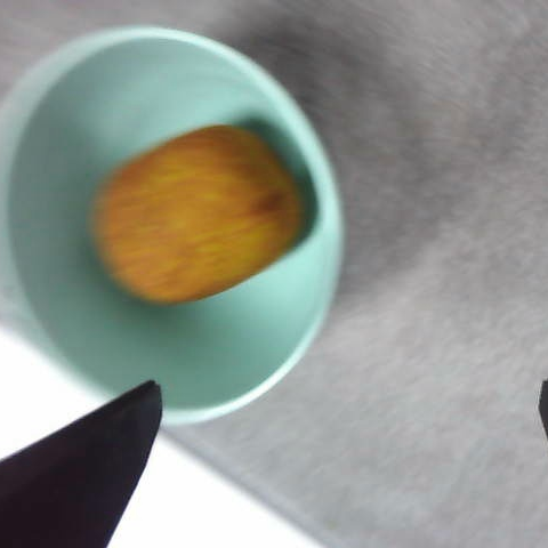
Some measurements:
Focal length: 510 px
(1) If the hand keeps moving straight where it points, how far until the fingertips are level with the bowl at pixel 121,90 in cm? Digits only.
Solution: 8.0
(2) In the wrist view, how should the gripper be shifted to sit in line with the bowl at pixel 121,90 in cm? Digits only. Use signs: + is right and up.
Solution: (-7.8, 6.6)
